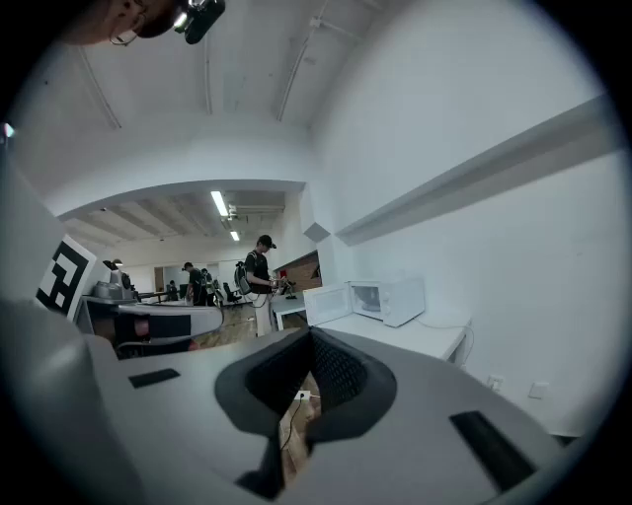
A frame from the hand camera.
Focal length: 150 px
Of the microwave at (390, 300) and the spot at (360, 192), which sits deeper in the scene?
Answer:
the spot at (360, 192)
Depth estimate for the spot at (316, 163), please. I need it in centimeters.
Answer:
166.9 cm
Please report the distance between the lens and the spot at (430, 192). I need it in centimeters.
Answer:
74.1 cm
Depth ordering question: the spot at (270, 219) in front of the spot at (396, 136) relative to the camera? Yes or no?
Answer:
no
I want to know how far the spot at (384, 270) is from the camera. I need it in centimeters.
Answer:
114.1 cm
